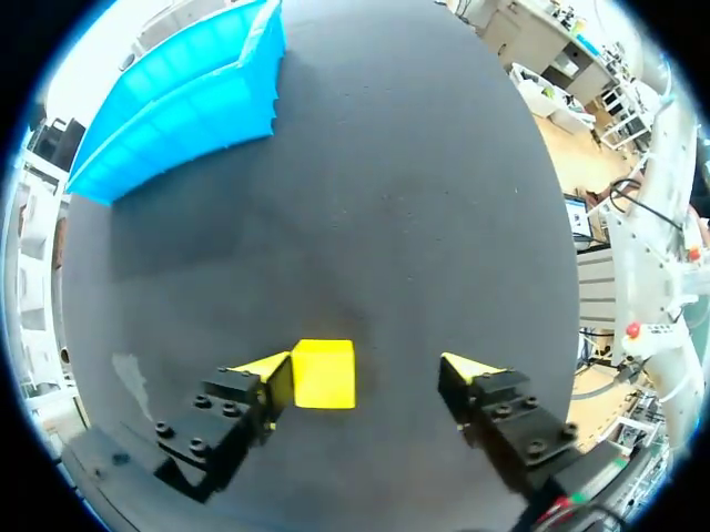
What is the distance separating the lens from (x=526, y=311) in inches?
5.63

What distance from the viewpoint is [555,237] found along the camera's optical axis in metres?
0.151

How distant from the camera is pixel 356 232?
14.0 centimetres

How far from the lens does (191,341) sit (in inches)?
4.96

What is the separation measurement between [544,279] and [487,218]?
2.80 inches

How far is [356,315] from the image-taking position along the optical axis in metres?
0.135

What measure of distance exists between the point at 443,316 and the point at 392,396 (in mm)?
60

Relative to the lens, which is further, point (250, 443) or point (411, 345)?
point (411, 345)

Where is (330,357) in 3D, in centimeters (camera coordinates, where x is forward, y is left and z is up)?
(10.4, 1.7, -4.1)

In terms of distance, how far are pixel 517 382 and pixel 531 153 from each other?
0.202 meters

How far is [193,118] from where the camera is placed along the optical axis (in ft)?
0.297

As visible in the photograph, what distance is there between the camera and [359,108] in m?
0.149

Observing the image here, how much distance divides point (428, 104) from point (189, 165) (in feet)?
0.671

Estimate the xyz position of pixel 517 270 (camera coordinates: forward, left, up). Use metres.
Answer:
(0.145, -0.111, 0.000)

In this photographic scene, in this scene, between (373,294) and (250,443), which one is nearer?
(250,443)

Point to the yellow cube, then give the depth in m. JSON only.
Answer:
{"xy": [323, 375], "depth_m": 0.103}

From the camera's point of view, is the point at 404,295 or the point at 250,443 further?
the point at 404,295

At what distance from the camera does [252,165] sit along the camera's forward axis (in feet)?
0.458
